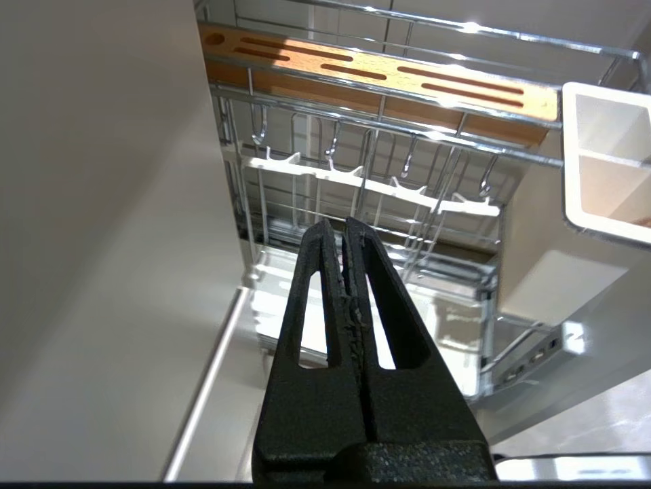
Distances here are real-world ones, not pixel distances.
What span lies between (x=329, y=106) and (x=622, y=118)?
0.843 feet

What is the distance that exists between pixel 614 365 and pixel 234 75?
1.460 ft

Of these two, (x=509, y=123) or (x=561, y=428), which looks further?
(x=561, y=428)

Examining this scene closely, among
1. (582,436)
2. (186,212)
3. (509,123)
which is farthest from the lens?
(582,436)

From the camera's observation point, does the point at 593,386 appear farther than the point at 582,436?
No

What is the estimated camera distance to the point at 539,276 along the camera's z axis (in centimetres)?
38.6

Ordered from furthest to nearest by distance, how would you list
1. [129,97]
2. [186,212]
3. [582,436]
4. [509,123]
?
[582,436], [509,123], [186,212], [129,97]

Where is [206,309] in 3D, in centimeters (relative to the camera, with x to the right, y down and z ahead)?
(-9.7, 5.3, 35.1)

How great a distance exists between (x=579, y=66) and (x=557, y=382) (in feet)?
1.240

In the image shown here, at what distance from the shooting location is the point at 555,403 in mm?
504

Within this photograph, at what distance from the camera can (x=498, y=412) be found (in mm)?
644

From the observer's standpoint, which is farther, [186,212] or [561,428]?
[561,428]

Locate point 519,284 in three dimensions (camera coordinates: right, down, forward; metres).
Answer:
(0.174, 0.037, 0.408)

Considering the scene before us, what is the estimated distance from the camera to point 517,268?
0.421 metres

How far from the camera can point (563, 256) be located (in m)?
0.357

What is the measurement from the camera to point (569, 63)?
55.3 cm

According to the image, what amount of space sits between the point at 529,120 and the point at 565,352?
248mm

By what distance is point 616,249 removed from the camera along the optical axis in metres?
0.334

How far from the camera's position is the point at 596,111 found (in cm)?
39.8

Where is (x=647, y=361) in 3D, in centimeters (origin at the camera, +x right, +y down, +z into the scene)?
(26.6, 9.7, 37.7)

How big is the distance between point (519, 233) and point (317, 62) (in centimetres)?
25.6

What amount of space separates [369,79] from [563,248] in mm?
217

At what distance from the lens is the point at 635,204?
1.155 ft
